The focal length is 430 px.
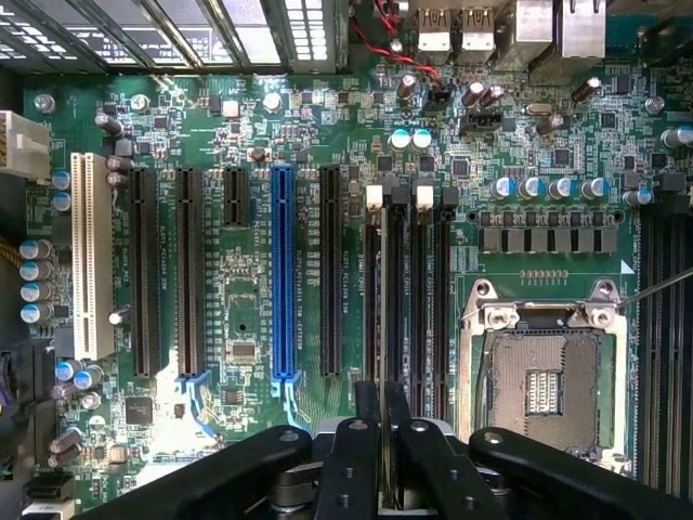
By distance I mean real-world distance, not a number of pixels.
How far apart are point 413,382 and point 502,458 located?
0.095m

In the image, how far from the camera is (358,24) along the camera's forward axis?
17.0cm

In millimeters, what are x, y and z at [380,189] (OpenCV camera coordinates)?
(14, -31, 173)

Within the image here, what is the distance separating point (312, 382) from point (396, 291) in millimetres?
56

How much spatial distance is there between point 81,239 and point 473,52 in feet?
0.584

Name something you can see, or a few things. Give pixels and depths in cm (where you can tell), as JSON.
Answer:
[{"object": "motherboard", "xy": [249, 325], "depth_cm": 19.0}, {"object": "ram", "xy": [383, 347]}]

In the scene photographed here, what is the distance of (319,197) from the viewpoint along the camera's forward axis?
0.182 meters

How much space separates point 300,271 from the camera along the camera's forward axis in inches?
7.45

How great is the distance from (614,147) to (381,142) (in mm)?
104

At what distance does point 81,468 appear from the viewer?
19.1 centimetres

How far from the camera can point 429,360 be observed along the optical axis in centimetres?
18.9

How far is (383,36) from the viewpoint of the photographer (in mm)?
175

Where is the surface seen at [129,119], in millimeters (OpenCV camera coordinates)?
(-95, -64, 186)

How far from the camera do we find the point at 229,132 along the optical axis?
18.7 centimetres

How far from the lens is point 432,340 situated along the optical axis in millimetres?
188
